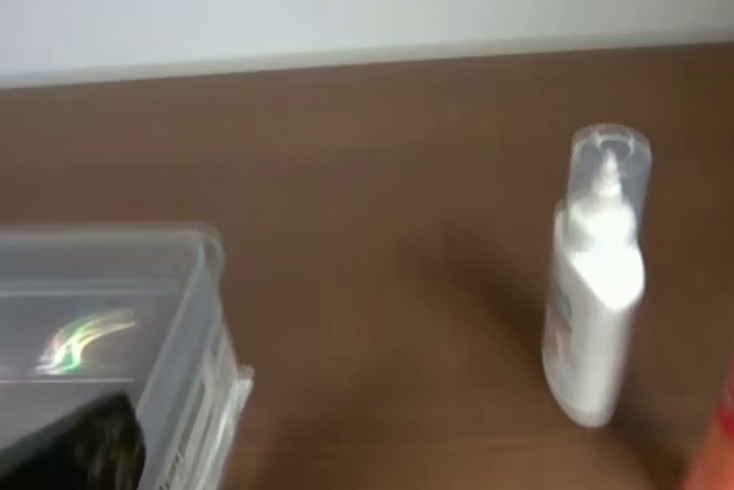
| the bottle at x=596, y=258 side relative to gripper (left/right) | right |
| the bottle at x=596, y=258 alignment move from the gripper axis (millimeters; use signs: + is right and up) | [60, -56] |
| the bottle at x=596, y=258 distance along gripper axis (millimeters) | 146 |
